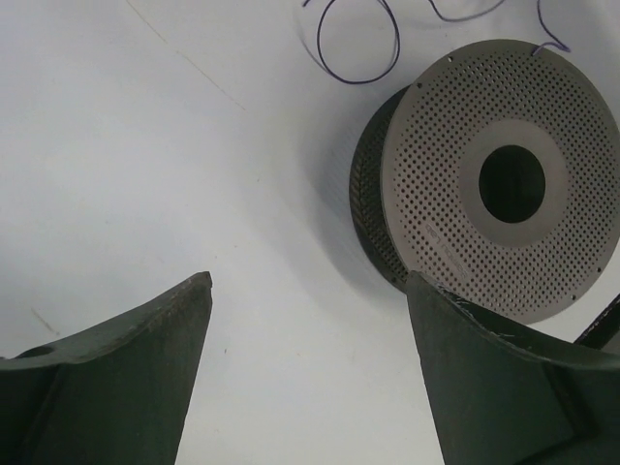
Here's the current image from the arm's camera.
left or right the round dark grey spool at (489,97)	right
